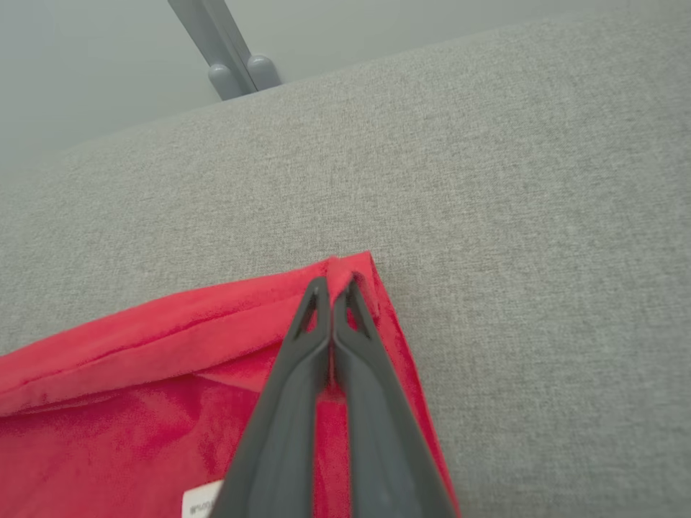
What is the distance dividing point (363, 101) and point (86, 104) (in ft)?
2.032

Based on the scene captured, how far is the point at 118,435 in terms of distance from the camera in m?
0.150

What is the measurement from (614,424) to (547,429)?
0.022 meters

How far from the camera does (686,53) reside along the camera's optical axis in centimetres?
19.7

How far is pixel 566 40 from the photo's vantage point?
22.2 centimetres

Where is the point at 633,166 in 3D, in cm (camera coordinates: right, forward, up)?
(13.2, 16.8, 4.2)

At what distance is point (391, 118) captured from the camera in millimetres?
216

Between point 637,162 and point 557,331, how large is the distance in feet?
0.307

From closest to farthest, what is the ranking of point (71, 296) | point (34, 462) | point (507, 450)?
1. point (507, 450)
2. point (34, 462)
3. point (71, 296)

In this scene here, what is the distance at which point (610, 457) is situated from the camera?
122 millimetres

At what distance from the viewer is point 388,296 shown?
0.518 ft

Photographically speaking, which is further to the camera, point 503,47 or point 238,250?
point 503,47

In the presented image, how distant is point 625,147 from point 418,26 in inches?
16.51

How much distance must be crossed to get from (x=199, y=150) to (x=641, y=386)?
10.55 inches

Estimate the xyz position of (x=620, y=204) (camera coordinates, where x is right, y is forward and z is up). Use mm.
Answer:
(120, 161, 24)

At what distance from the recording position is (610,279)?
0.483 ft

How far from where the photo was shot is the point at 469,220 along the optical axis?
171 mm

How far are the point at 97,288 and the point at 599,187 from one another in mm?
270

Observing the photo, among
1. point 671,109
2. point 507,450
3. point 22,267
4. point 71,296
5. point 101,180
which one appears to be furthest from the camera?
point 101,180

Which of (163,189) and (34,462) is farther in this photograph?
(163,189)

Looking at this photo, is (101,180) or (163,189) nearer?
(163,189)

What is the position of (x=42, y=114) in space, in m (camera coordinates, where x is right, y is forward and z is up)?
(-0.560, 0.601, 0.270)

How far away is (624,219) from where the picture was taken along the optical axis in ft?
0.517
